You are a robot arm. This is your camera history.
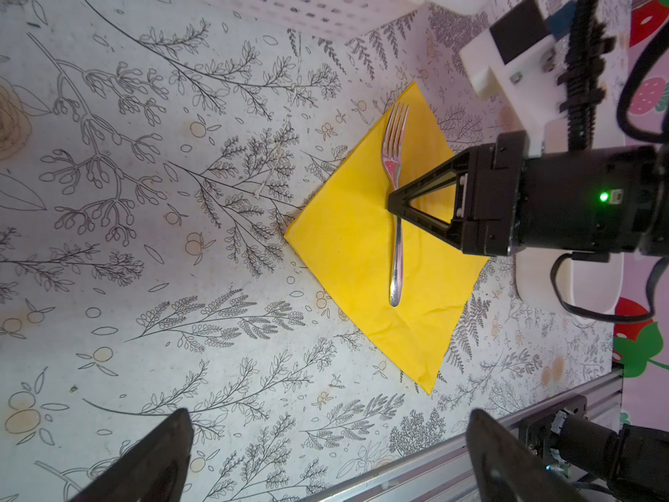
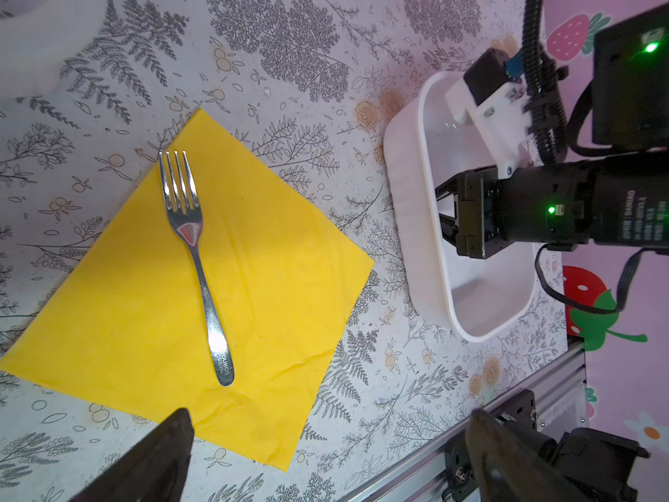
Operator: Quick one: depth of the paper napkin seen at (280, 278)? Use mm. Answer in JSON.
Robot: {"value_mm": 243}
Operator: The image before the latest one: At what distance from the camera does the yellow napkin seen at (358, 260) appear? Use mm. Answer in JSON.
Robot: {"value_mm": 239}
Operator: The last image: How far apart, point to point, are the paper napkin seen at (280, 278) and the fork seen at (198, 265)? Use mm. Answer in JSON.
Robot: {"value_mm": 66}
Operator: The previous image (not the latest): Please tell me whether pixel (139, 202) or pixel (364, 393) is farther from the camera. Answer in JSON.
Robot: {"value": "pixel (364, 393)"}
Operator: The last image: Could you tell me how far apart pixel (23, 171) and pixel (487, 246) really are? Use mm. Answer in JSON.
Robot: {"value_mm": 321}
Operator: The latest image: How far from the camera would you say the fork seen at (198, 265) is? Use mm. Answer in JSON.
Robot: {"value_mm": 208}
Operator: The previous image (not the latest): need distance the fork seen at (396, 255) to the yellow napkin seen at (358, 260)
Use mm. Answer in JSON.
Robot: {"value_mm": 40}
